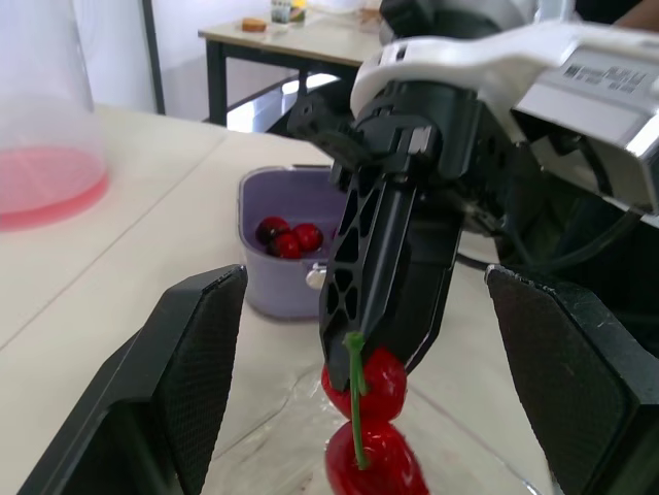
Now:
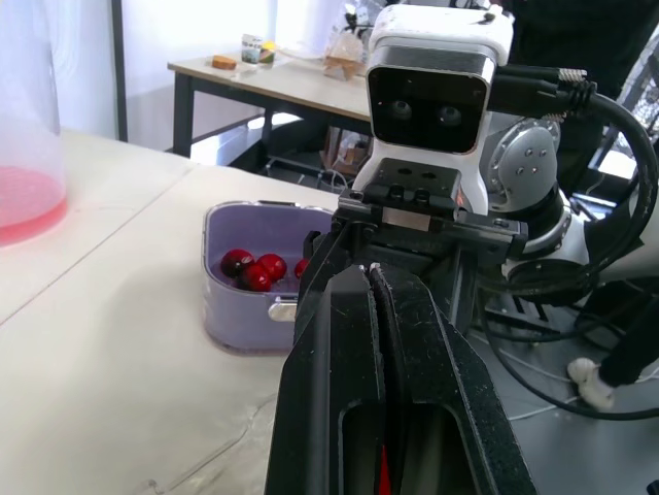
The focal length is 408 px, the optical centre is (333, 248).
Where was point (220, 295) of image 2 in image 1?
[257, 264]
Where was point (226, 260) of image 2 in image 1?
[261, 228]
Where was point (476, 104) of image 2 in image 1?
moved
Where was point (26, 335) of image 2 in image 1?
[76, 309]
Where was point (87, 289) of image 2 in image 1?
[130, 262]
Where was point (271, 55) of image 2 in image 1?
[301, 12]
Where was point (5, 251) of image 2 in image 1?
[54, 228]
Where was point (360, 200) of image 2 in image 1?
moved
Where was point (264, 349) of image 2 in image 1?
[304, 317]
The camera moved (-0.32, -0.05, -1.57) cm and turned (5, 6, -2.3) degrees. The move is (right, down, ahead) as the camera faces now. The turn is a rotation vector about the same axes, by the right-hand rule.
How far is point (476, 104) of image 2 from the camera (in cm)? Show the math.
Same point in image 1: it moved, so can't triangulate
Estimated depth ~ 12.8 cm
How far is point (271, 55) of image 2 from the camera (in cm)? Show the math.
Same point in image 1: (301, 12)
Lens distortion: small
With the camera's turn undone = (301, 12) rotated by (-5, -6, 2.3) degrees = (268, 53)
Parallax in x = 268 - 271 = -3 px, too small to triangulate
Estimated depth ~ 150.8 cm
